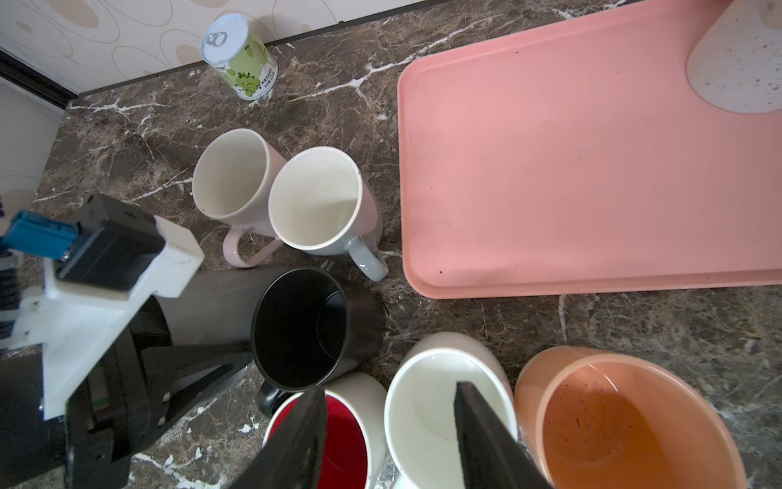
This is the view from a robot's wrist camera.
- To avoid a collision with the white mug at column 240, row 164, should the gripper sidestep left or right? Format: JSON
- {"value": "right"}
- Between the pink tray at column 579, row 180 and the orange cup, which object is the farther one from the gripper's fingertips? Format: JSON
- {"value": "pink tray"}
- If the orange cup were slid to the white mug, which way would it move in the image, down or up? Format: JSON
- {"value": "up"}
